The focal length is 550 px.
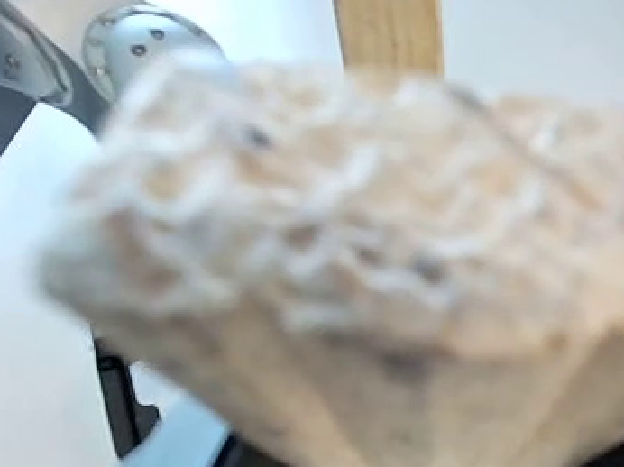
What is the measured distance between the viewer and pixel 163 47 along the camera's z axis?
25.9 centimetres

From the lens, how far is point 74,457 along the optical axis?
262 mm

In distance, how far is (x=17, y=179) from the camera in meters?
0.407

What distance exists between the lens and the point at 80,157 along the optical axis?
0.424 m

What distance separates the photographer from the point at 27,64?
0.279m

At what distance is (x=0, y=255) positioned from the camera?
1.168 feet

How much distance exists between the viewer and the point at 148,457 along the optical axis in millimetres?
66
